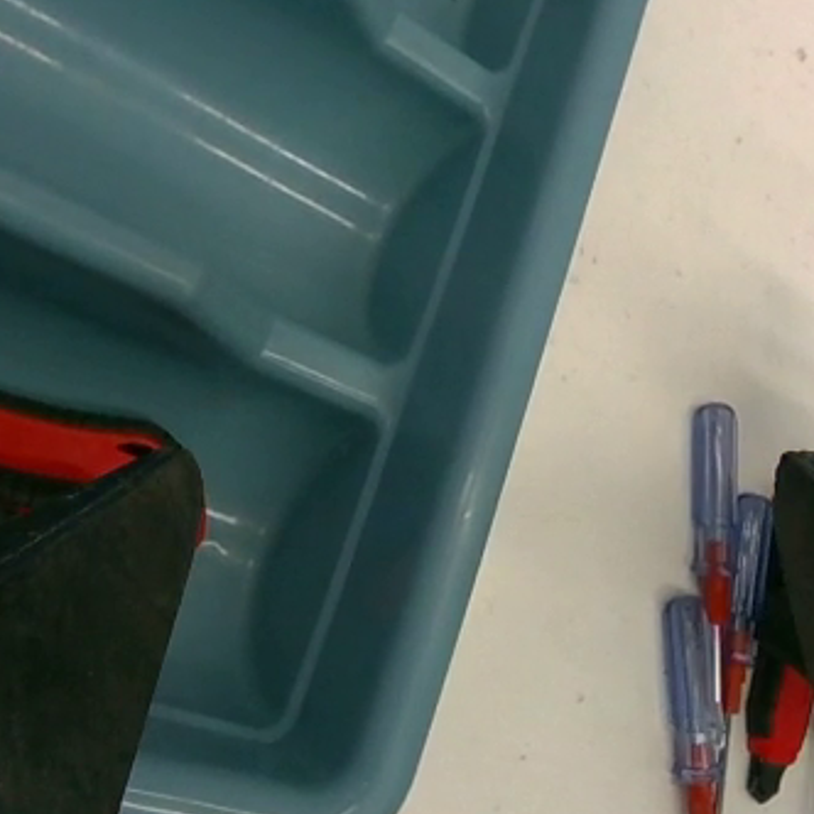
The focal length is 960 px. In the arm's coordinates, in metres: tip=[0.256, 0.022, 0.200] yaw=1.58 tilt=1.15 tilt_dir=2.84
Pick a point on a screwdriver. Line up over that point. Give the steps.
Screwdriver: pixel (687, 631)
Going straight down, the gripper lands at: (151, 499)
Gap right in the picture: about 0.234 m
Gap up in the picture: about -0.056 m
Picture right, in the arm's axes = (cos(yaw), sin(yaw)) = (cos(1.58), sin(1.58)) = (-0.009, 1.000)
Picture up, in the arm's axes = (-sin(yaw), cos(yaw)) = (-1.000, -0.009)
Move = gap right * picture right + gap up * picture up = 0.234 * (-0.009, 1.000) + (-0.056) * (-1.000, -0.009) = (0.054, 0.235) m
Target = tip + move = (0.256, 0.022) + (0.054, 0.235) = (0.310, 0.257) m
Distance to move = sqrt(0.054^2 + 0.235^2) = 0.241 m
Lined up before the move (within 0.02 m)? 0.241 >= 0.02, so no
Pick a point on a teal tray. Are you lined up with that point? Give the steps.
Teal tray: pixel (175, 94)
Going straight down, the gripper lands at: (151, 499)
Gap right in the picture: about -0.004 m
Gap up in the picture: about 0.136 m
Picture right, in the arm's axes = (cos(yaw), sin(yaw)) = (cos(1.58), sin(1.58)) = (-0.009, 1.000)
Picture up, in the arm's axes = (-sin(yaw), cos(yaw)) = (-1.000, -0.009)
Move = gap right * picture right + gap up * picture up = -0.004 * (-0.009, 1.000) + 0.136 * (-1.000, -0.009) = (-0.136, -0.005) m
Target = tip + move = (0.256, 0.022) + (-0.136, -0.005) = (0.120, 0.017) m
Distance to move = sqrt((-0.136)^2 + (-0.005)^2) = 0.136 m
Lined up (within 0.02 m)? 0.136 >= 0.02, so no
